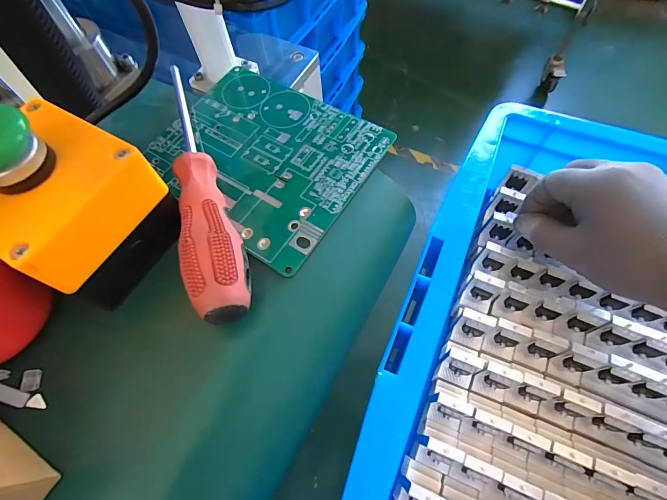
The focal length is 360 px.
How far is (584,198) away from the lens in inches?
9.79

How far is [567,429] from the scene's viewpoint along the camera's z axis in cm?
27.6

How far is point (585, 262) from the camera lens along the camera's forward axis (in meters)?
0.255

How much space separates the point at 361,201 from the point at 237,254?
89 mm

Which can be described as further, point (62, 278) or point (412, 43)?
point (412, 43)

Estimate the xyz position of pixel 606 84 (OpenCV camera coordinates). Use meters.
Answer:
(1.223, -0.741, 1.650)

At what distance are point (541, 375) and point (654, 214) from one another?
145 mm

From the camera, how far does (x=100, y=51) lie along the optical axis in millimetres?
398

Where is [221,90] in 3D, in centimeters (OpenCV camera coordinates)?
(-8.5, -12.0, 27.3)

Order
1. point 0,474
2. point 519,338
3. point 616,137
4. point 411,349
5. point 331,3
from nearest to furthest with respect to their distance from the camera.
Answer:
point 0,474 < point 411,349 < point 519,338 < point 616,137 < point 331,3

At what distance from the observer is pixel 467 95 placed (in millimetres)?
1642

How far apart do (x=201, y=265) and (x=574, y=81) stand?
2.027m

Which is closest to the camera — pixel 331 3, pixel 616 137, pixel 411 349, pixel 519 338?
pixel 411 349

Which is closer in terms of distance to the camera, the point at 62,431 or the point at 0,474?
the point at 0,474

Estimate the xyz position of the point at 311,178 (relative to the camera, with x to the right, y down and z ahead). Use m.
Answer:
(-0.014, -0.045, 0.230)

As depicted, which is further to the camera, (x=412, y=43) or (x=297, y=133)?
(x=412, y=43)

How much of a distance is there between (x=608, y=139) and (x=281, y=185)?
287 mm

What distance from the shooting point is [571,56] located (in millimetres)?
1673

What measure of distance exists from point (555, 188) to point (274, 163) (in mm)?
204

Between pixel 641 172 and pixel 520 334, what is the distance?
5.21 inches

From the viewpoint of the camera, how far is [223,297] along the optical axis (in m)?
0.170

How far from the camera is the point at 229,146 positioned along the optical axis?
0.246 m

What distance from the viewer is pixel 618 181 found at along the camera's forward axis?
233mm
